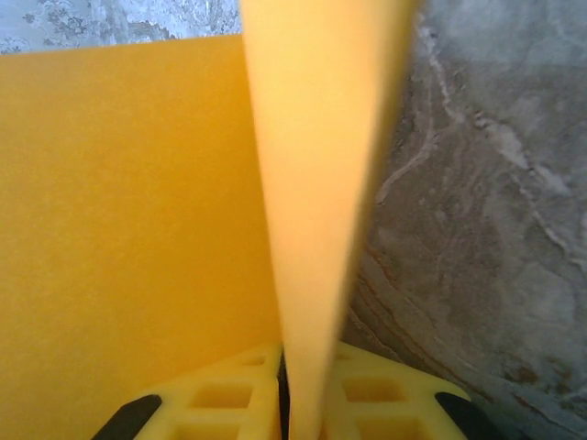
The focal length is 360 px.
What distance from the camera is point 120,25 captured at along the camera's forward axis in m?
0.321

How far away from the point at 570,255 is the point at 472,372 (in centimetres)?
2.8

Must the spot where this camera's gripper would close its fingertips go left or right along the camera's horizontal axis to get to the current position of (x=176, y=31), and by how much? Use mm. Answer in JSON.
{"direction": "left", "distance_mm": 63}

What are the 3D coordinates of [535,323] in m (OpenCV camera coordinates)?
(0.037, 0.016, 0.055)

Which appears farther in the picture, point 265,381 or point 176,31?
point 176,31

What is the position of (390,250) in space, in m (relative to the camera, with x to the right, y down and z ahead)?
(0.021, 0.007, 0.079)

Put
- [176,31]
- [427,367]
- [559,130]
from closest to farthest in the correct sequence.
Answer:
[559,130], [427,367], [176,31]

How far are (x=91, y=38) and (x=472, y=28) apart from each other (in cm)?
66.2

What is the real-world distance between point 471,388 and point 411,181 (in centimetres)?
4.1

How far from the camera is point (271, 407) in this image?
2.35 inches

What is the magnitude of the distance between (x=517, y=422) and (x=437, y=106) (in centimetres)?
5.6

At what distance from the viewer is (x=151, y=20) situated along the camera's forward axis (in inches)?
8.87

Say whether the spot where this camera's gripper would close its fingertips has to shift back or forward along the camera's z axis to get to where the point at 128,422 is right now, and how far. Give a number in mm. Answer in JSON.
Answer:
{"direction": "back", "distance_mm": 37}

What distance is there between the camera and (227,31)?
13.5cm

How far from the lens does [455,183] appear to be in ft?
0.208

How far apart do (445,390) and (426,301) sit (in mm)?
17

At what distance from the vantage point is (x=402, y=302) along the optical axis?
7.8 cm

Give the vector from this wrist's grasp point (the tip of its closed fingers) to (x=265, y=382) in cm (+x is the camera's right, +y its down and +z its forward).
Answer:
(-0.7, -0.5, -2.6)

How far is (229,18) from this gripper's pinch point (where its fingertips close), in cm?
11.9

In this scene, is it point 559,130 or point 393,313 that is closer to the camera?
point 559,130

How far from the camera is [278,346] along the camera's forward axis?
0.084 metres

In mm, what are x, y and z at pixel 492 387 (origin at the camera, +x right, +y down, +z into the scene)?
(35, 29, 62)

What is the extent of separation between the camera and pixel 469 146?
0.060 metres

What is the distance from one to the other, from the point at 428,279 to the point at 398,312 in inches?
0.49

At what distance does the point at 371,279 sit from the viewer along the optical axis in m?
0.085

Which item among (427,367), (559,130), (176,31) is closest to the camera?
(559,130)

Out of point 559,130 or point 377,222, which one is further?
point 377,222
